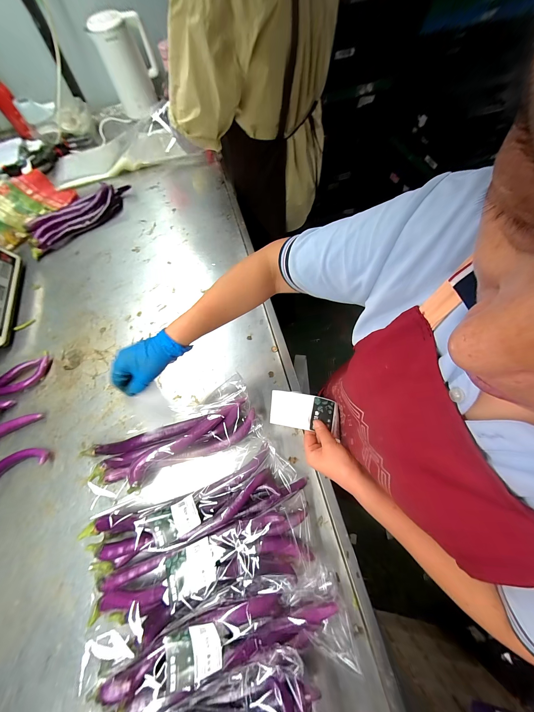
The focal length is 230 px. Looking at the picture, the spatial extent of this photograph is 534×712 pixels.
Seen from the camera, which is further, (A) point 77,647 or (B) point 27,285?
(B) point 27,285

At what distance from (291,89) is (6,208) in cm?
108.4

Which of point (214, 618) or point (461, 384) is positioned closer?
point (461, 384)

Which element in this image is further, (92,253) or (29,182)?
(29,182)

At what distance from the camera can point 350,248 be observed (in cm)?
25.7

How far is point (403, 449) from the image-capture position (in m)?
0.227

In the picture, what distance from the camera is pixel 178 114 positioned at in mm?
541

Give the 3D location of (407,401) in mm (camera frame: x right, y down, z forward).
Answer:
(137, 45, 224)

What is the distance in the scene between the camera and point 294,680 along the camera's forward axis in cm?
32.6

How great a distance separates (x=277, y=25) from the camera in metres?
0.388

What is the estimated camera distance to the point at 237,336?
60.5 cm

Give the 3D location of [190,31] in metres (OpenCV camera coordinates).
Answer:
(-0.138, -0.583, 0.410)

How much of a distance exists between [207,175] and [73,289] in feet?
2.273

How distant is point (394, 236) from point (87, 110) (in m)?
1.656

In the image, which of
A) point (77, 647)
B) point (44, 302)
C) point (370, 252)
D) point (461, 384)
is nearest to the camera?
point (461, 384)

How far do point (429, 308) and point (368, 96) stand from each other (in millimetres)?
1206

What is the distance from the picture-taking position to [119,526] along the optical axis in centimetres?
41.0

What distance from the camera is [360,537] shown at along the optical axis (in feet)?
3.657

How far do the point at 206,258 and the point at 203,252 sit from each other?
0.029 m

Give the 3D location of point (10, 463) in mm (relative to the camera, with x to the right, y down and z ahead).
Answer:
(-561, 236, 500)

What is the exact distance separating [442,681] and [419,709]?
4.91 inches

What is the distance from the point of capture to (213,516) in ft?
1.360

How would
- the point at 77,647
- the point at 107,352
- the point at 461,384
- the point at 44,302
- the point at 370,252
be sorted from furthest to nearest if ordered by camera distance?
the point at 44,302 → the point at 107,352 → the point at 77,647 → the point at 370,252 → the point at 461,384
